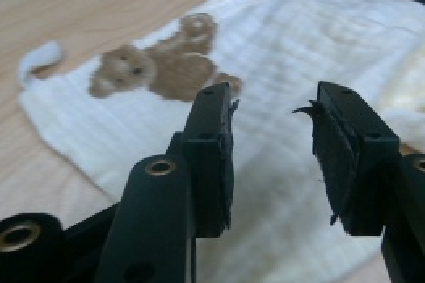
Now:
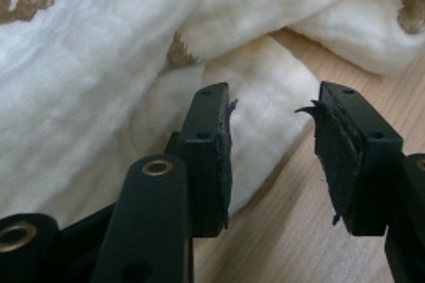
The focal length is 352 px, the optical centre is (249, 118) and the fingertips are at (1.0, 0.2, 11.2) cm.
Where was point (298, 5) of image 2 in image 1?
[416, 129]
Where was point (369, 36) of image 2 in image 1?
out of view
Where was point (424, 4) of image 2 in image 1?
out of view
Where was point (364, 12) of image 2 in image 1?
out of view
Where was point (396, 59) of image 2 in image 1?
out of view
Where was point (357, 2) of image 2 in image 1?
out of view
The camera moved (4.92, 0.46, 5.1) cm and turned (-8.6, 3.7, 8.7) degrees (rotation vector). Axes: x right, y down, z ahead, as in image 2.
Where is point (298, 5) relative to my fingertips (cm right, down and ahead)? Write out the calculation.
In image 1: (416, 129)
Lens distortion: small
Corrected for the turn = (416, 129) rotated by (8.6, -3.7, -8.7) degrees = (387, 53)
Disparity in x = 387 - 298 = 89 px
Pixels from centre = 387 - 249 = 138 px
Depth = (focal length * move right - pixels from centre * move ahead) / disparity = (352 * 4.92 - 138 * 5.1) / 89 = (1731.84 - 703.8) / 89 = 1028.04 / 89 = 11.6 cm
Right of the camera = (x - centre x) * depth / focal length = (298 - 249) * 11.6 / 352 = 1.6 cm
Down from the camera = (y - centre y) * depth / focal length = (5 - 118) * 11.6 / 352 = -3.7 cm
From the fingertips = (right, down, depth) - fingertips = (1.6, -3.7, 11.6) - (1.0, 0.2, 11.2) = (0.6, -3.9, 0.4) cm
If I closed now, would that point be between the fingertips? no
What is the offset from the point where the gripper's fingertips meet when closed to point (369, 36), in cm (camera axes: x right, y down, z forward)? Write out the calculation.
In image 1: out of view, so can't triangulate
Estimated depth: about 13.0 cm
Right of the camera = (x - centre x) * depth / focal length = (369 - 249) * 13.0 / 352 = 4.4 cm
Down from the camera = (y - centre y) * depth / focal length = (36 - 118) * 13.0 / 352 = -3.0 cm
From the fingertips = (right, down, depth) - fingertips = (4.4, -3.0, 13.0) - (1.0, 0.2, 11.2) = (3.4, -3.2, 1.8) cm
If I closed now, would that point be between the fingertips? no
